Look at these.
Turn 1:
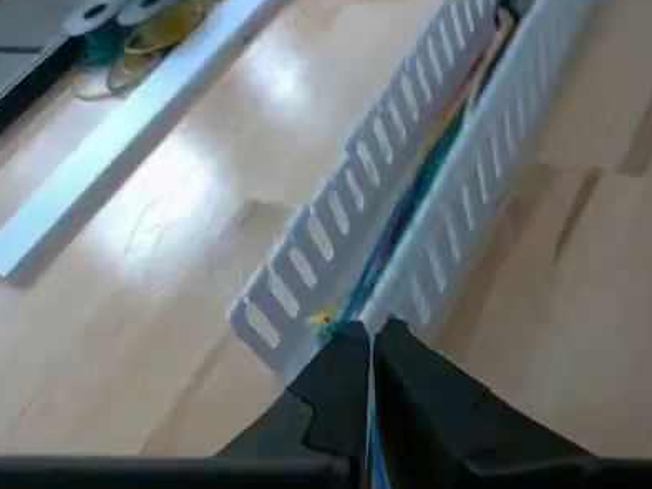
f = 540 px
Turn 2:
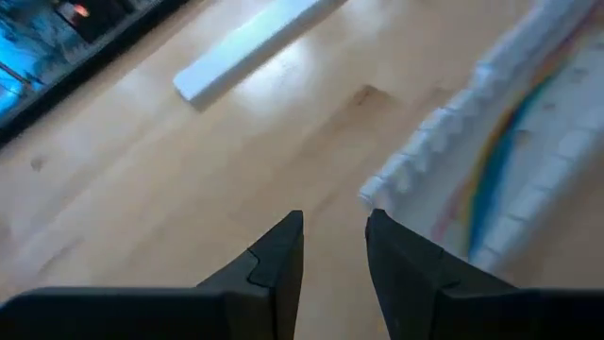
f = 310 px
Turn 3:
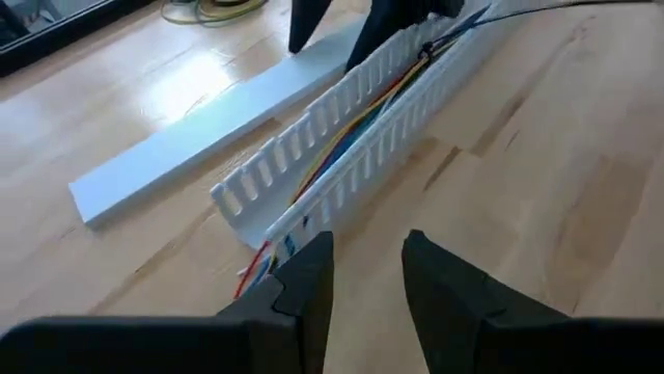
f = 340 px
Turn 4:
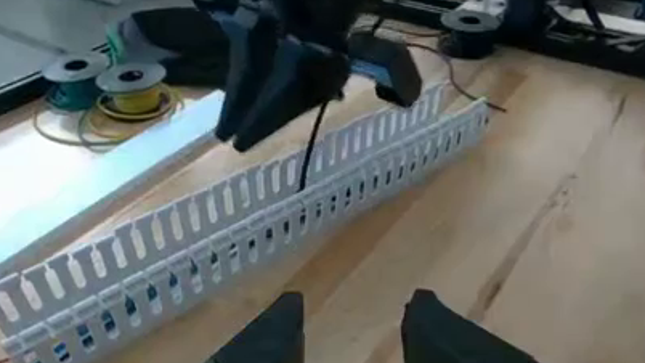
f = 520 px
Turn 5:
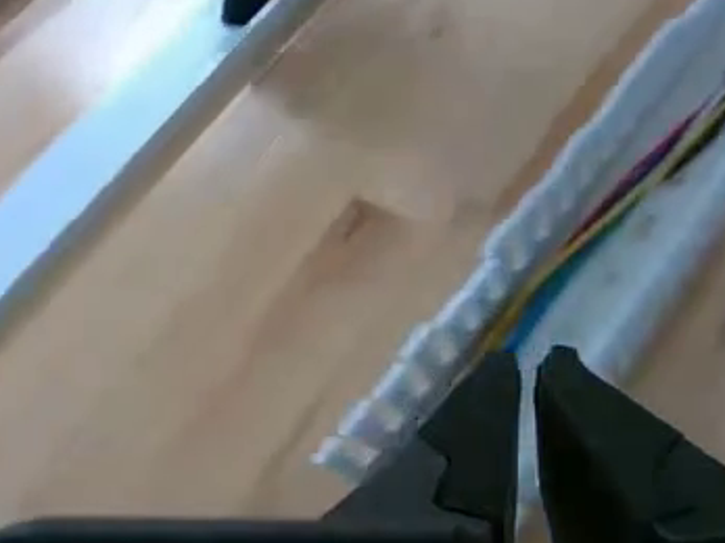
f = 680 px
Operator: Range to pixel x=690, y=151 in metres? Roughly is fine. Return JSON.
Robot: {"answer_m": 0.25}
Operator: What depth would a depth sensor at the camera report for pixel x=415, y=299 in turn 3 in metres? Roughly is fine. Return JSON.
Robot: {"answer_m": 0.09}
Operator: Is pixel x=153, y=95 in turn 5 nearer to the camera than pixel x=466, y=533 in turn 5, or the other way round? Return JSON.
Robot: {"answer": "pixel x=466, y=533 in turn 5"}
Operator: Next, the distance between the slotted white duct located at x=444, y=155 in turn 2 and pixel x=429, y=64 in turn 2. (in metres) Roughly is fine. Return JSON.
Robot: {"answer_m": 0.08}
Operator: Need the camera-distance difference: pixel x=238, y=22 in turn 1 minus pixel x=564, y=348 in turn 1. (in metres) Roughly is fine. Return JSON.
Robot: {"answer_m": 0.24}
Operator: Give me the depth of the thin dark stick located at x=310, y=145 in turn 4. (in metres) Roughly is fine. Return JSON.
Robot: {"answer_m": 0.38}
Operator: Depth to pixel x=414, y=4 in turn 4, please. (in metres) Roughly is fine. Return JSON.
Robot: {"answer_m": 0.73}
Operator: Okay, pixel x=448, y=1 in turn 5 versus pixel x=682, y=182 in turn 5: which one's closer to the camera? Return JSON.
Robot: {"answer": "pixel x=682, y=182 in turn 5"}
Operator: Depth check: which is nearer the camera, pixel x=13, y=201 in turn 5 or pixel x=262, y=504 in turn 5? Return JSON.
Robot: {"answer": "pixel x=262, y=504 in turn 5"}
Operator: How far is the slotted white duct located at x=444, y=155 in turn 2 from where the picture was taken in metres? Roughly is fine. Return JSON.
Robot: {"answer_m": 0.17}
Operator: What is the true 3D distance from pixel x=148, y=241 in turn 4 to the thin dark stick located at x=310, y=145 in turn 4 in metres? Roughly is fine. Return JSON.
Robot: {"answer_m": 0.13}
